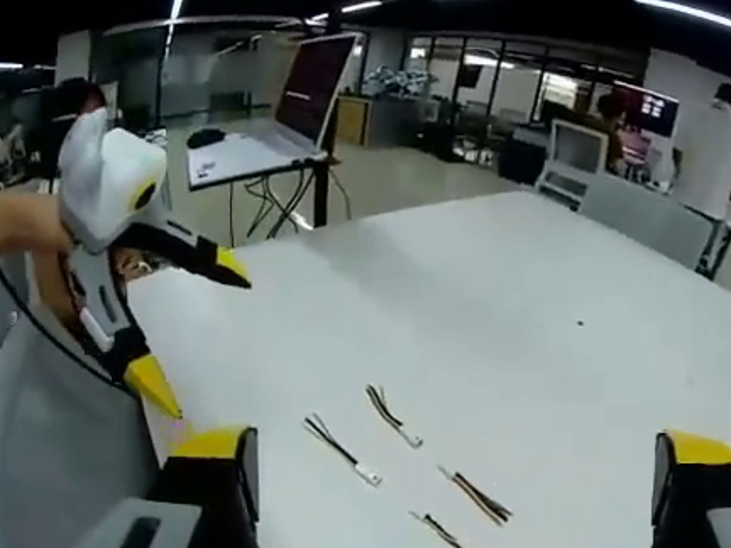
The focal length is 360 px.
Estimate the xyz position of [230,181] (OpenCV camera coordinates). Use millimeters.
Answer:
(-244, -159, 588)

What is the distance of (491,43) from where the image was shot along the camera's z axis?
188.49 inches

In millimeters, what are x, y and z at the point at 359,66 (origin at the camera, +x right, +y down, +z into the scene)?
(-280, -3570, 5489)

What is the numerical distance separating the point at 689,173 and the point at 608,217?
1576 mm

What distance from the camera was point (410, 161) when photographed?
4.482 metres

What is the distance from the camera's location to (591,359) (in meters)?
0.423

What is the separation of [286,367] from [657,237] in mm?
1062

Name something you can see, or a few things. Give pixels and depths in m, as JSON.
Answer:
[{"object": "stand", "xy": [242, 159], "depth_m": 0.652}]

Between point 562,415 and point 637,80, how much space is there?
574.5 cm

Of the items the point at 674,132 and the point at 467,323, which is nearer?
the point at 467,323

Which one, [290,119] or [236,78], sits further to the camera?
[236,78]

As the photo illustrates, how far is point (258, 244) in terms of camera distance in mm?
672

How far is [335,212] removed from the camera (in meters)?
2.827

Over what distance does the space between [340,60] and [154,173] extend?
0.520m

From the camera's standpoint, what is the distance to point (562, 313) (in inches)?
20.56

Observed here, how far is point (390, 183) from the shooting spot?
3537 millimetres

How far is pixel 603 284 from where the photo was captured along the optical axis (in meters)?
0.610

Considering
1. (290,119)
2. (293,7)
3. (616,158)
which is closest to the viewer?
(290,119)
